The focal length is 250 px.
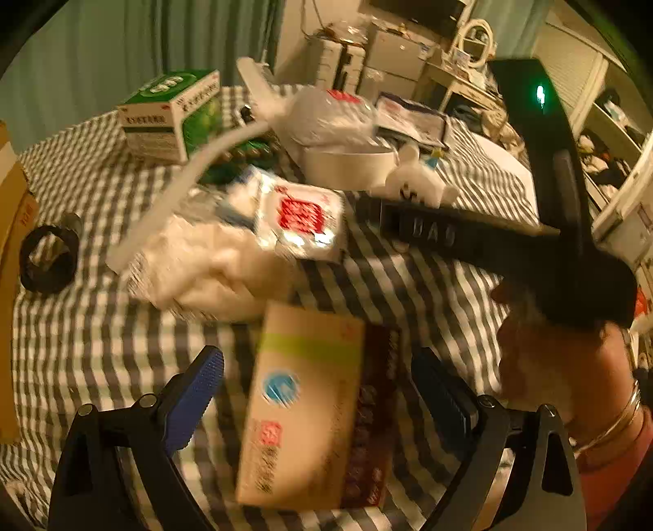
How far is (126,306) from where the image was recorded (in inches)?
5.15

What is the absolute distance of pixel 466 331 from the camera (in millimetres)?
162

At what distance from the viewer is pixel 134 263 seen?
11.5 centimetres

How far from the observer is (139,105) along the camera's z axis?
142 millimetres

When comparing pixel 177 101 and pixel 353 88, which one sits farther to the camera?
pixel 353 88

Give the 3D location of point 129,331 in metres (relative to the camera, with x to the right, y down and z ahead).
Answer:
(-0.117, 0.033, 0.123)

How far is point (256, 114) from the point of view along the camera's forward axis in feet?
0.67

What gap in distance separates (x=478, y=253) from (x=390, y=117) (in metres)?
0.29

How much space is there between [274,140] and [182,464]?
0.25 m

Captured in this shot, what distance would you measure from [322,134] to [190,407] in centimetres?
21.7

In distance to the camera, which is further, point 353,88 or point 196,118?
point 353,88

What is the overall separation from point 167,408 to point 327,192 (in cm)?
16.8

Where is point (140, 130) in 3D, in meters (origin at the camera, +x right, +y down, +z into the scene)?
(-0.169, -0.143, 0.165)

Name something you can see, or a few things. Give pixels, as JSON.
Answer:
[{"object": "amoxicillin box", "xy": [314, 408]}, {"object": "black ring", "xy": [49, 257]}]

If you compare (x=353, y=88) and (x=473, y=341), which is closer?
(x=473, y=341)

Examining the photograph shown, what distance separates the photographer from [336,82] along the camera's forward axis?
3.790 feet

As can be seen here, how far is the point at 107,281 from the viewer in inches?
5.35

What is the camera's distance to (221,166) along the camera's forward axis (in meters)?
0.18
